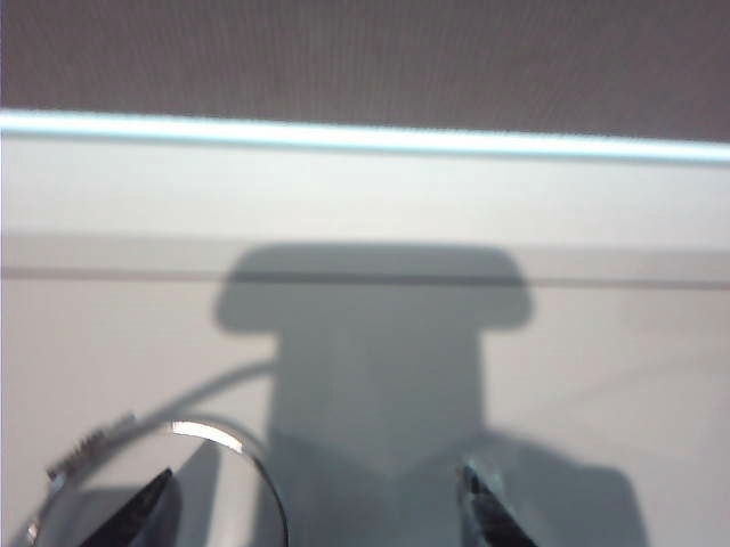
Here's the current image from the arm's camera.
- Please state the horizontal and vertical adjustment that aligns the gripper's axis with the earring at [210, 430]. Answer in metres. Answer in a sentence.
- To center the earring at [210, 430] on the tool axis, the gripper moves 0.034 m to the left and 0.025 m down.
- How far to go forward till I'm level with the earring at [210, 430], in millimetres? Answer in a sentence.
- The axial distance from the jaws to the earring at [210, 430] is 31 mm.
